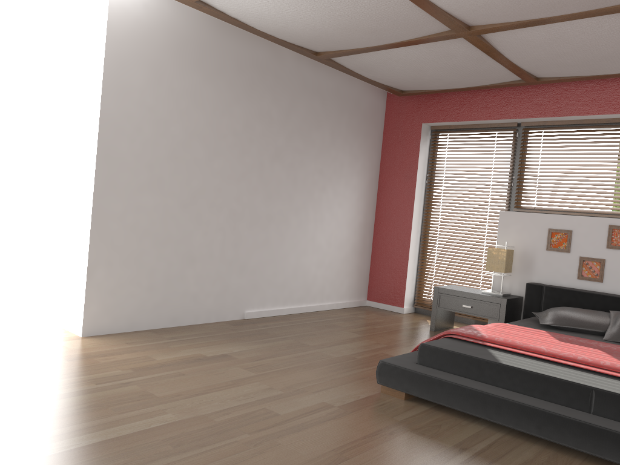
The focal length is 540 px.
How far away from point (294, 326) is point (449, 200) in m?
2.29

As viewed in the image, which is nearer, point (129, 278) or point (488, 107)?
point (129, 278)

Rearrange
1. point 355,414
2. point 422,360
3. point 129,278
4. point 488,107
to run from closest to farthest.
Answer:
point 355,414
point 422,360
point 129,278
point 488,107

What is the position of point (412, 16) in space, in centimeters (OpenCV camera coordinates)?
(67, -143, 355)

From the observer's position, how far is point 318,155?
5.39 m

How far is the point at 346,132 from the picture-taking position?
5.69 metres

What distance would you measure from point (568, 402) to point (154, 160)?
3104 mm

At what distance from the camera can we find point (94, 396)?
2.64 m

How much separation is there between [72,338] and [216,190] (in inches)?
62.3

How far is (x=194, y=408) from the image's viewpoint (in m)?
2.61

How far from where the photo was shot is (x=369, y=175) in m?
6.07

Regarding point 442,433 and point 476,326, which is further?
point 476,326

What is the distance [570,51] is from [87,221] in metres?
3.61

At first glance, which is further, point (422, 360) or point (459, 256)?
point (459, 256)

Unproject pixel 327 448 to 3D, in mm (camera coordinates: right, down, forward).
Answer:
(74, 923, 2297)

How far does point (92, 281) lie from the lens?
3.73 m

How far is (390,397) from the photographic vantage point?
120 inches

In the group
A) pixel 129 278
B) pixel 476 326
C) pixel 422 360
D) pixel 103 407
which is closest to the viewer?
pixel 103 407

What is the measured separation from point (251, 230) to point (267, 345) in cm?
122

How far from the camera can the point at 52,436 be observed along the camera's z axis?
85.3 inches

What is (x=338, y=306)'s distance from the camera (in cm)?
584

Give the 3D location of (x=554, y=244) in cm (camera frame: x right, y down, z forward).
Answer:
(219, 11, 482)

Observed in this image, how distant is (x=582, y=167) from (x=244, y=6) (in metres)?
3.41
